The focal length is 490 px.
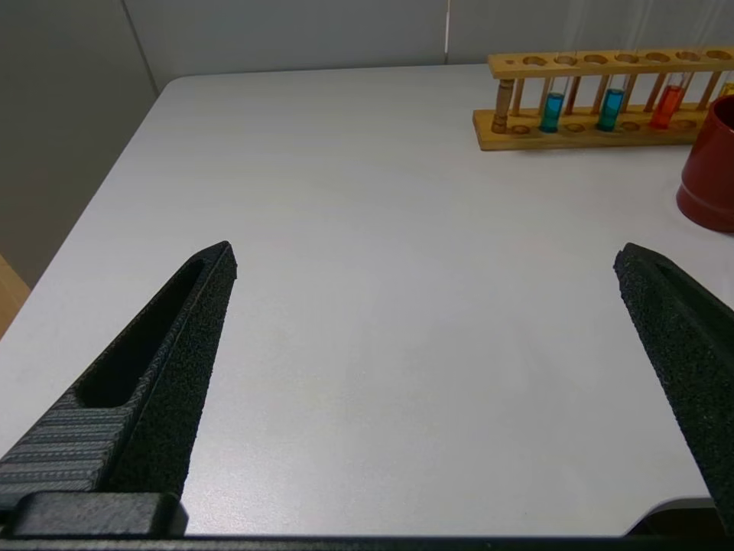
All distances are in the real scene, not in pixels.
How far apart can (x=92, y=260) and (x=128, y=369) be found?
33.2 centimetres

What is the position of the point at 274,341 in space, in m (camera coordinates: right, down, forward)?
(-0.055, 0.040, 0.301)

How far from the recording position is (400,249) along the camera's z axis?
1.158 ft

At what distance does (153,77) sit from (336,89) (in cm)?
21.5

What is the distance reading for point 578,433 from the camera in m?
0.251

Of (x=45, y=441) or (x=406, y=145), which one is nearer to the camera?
(x=45, y=441)

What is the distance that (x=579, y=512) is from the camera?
8.82 inches

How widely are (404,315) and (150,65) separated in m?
0.444

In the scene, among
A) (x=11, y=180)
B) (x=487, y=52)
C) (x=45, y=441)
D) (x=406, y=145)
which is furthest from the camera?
(x=11, y=180)

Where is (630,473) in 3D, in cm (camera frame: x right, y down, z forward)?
(12.9, 9.7, 23.6)

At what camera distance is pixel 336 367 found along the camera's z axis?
0.287m

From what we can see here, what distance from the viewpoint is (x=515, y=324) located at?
0.302 metres

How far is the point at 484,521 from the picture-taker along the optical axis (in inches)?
8.78

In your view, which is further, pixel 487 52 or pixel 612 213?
pixel 487 52

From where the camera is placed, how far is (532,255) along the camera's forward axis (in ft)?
1.124

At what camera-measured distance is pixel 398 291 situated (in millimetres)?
326

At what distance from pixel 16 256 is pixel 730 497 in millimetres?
996

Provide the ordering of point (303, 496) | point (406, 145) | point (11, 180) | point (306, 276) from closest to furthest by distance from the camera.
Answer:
point (303, 496)
point (306, 276)
point (406, 145)
point (11, 180)

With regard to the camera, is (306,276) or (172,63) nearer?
(306,276)

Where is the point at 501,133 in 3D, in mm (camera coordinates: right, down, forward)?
(122, -128, 438)

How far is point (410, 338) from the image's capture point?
298 millimetres

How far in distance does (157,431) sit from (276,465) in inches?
7.57

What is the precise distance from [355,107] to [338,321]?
27.4cm
